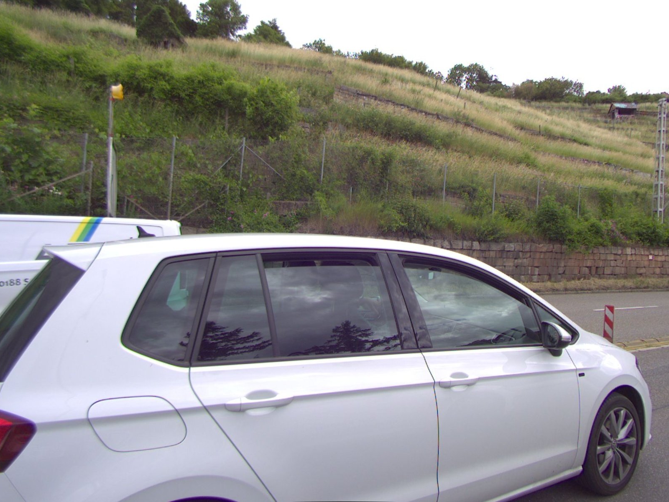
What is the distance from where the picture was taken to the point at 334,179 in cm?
1337

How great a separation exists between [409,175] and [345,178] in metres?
3.11

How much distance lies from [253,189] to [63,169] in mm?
4901

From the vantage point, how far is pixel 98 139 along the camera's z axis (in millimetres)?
10447

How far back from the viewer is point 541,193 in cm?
1916

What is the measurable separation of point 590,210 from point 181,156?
1788 centimetres

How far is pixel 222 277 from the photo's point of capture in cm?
161

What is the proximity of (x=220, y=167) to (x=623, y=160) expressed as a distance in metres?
34.0

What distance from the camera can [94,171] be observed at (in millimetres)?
10207

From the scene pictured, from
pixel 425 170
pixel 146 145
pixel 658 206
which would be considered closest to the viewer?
pixel 146 145

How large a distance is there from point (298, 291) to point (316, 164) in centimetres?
1067

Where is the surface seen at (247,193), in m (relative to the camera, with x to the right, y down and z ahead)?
(-2.63, -1.67, 12.55)

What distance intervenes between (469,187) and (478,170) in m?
1.86

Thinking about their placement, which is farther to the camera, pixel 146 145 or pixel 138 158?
pixel 146 145

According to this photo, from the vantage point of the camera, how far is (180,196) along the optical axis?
37.8 ft

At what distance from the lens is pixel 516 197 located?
59.6 ft

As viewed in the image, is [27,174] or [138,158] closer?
[27,174]

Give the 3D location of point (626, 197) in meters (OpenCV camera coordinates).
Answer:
(14.53, -2.56, 20.07)

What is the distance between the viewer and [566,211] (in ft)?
52.3

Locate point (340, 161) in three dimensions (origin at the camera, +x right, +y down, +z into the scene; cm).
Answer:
(20, -288, 1384)

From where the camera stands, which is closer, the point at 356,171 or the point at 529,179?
the point at 356,171

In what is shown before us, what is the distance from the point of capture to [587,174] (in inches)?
1094

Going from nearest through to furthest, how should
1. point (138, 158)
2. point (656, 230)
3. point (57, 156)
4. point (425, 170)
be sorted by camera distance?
point (57, 156), point (138, 158), point (425, 170), point (656, 230)
